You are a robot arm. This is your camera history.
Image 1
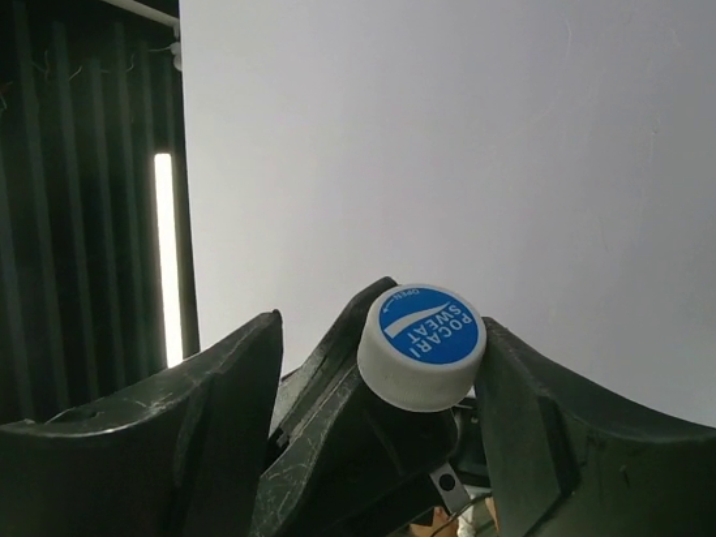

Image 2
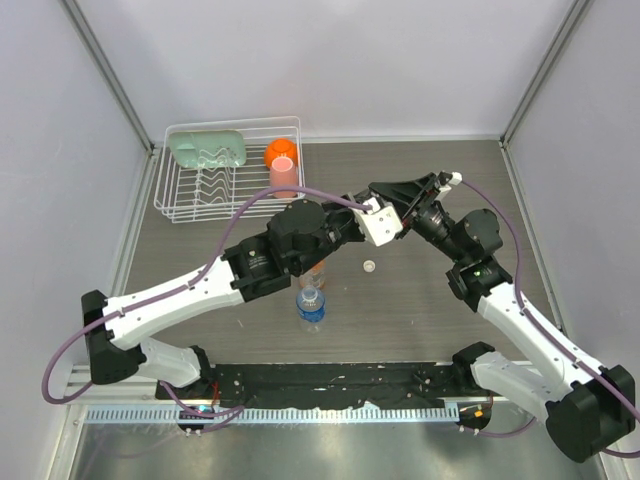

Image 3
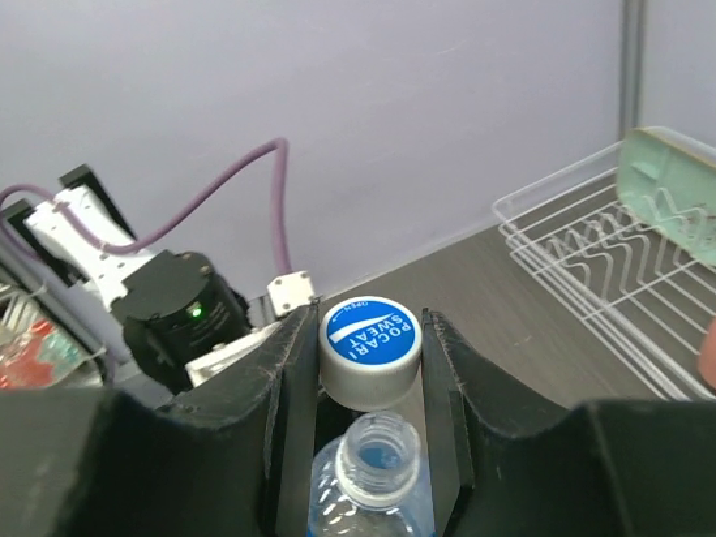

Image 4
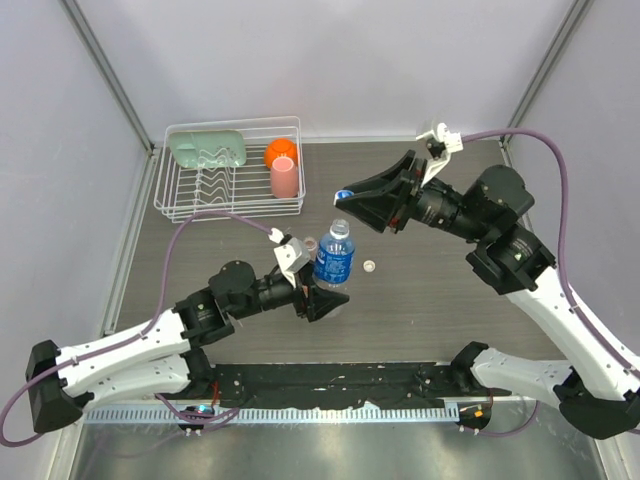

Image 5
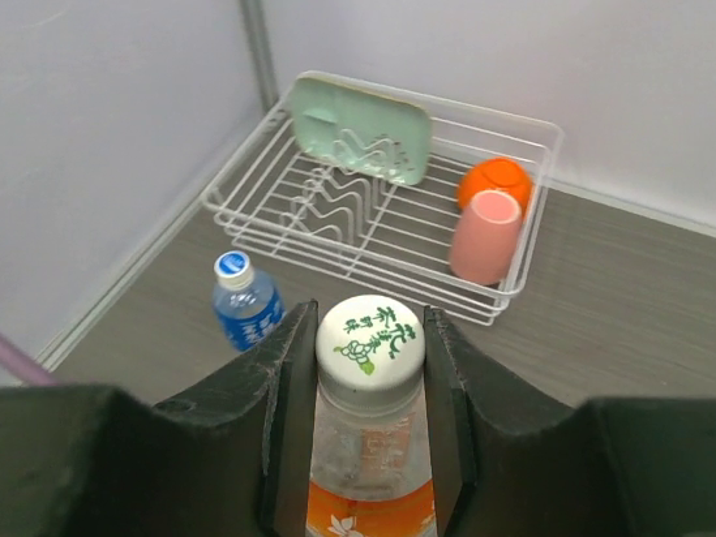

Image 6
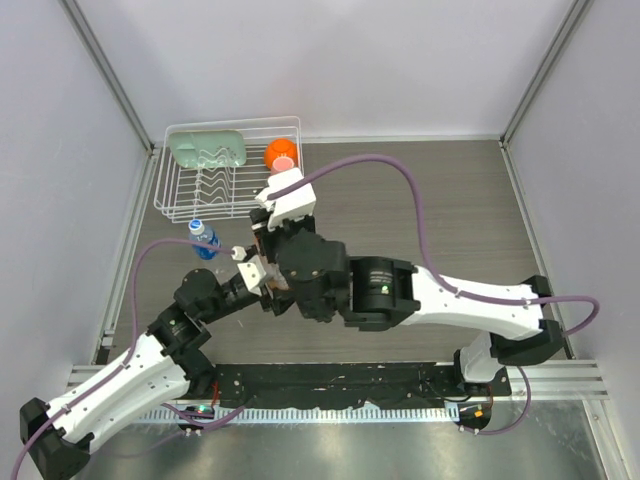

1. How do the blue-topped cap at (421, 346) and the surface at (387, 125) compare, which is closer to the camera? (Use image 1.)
When the blue-topped cap at (421, 346) and the surface at (387, 125) are compared by distance to the camera, the closer is the blue-topped cap at (421, 346).
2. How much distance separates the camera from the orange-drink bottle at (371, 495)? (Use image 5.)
The orange-drink bottle at (371, 495) has a depth from the camera of 16.4 cm.
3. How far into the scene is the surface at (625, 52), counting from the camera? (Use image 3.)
The picture puts the surface at (625, 52) at a depth of 81.9 cm.
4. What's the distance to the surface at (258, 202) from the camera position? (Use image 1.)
The estimated depth of the surface at (258, 202) from the camera is 90.4 cm.
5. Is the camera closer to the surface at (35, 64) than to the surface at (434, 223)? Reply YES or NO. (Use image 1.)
NO
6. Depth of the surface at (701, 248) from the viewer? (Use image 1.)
The camera sees the surface at (701, 248) at a depth of 69.7 cm.
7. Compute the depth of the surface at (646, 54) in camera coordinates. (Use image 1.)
The surface at (646, 54) appears at a camera distance of 66.9 cm.
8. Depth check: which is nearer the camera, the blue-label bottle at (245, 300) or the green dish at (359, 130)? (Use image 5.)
When the blue-label bottle at (245, 300) and the green dish at (359, 130) are compared by distance to the camera, the closer is the blue-label bottle.
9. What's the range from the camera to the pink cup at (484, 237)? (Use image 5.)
The depth of the pink cup at (484, 237) is 59.2 cm.
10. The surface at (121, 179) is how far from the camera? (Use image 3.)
The camera is separated from the surface at (121, 179) by 73.8 cm.
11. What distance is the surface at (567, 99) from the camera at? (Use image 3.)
The picture puts the surface at (567, 99) at a depth of 85.2 cm.
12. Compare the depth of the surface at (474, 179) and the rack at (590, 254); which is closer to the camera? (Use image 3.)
Looking at the surface at (474, 179) and the rack at (590, 254), what sits nearer the lens is the rack at (590, 254).
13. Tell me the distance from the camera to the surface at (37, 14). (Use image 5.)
Looking through the camera, the surface at (37, 14) is about 54.2 cm away.
